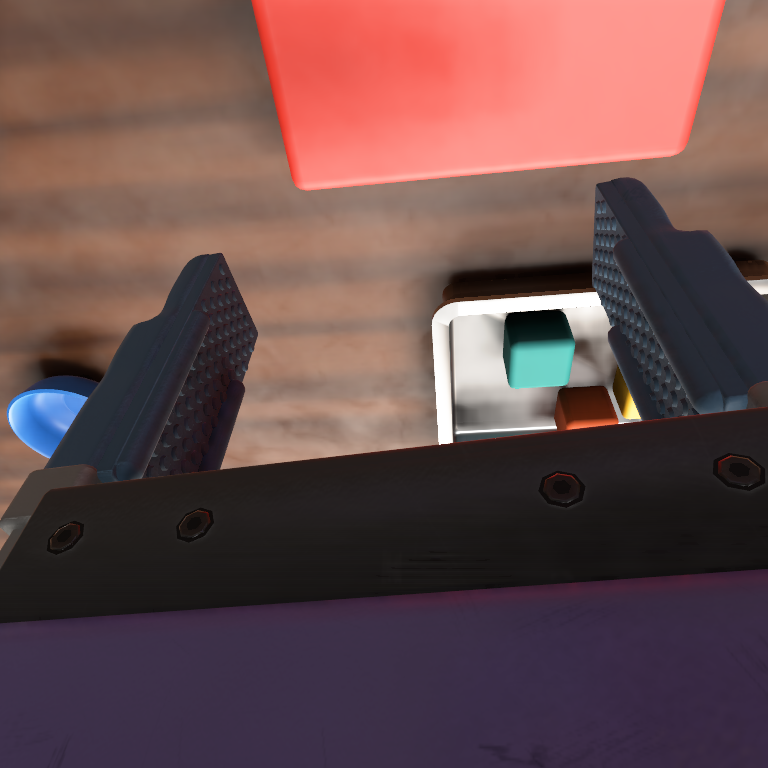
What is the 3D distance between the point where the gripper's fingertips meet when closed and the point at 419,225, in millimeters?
194

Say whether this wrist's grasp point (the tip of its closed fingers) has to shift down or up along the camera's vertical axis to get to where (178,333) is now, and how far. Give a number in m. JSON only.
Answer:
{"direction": "down", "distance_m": 0.021}

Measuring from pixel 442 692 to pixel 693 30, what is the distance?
25.9cm

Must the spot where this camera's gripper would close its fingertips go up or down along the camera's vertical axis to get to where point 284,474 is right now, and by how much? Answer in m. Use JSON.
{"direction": "down", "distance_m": 0.043}

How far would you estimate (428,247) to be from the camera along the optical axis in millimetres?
343

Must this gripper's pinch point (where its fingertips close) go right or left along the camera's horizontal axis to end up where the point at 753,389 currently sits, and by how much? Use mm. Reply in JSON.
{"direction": "right", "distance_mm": 44}

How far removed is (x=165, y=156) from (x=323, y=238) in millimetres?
97

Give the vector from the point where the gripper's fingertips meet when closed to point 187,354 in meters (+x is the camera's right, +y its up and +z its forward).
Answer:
(-0.048, -0.025, -0.032)

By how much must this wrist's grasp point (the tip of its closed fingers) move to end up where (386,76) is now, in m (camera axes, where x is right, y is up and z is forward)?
(-0.005, 0.094, 0.078)

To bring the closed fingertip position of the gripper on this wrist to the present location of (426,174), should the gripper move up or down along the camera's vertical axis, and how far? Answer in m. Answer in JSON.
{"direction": "up", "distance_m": 0.065}

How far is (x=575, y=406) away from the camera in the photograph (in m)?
0.400

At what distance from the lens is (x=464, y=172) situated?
0.840ft

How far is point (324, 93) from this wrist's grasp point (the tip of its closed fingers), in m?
0.126

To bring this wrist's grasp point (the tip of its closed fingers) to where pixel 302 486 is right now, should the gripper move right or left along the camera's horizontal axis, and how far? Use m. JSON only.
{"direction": "left", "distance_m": 0.017}

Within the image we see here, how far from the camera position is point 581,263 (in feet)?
1.144

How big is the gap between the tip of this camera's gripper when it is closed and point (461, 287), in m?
0.209

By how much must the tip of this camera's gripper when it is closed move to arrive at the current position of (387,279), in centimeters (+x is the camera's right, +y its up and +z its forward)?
(-0.4, 3.6, 21.0)

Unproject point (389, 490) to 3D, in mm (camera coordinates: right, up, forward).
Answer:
(1, -12, 66)

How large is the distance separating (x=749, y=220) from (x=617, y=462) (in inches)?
13.39

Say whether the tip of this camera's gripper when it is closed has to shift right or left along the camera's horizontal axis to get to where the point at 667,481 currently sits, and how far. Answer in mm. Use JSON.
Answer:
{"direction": "right", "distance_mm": 23}
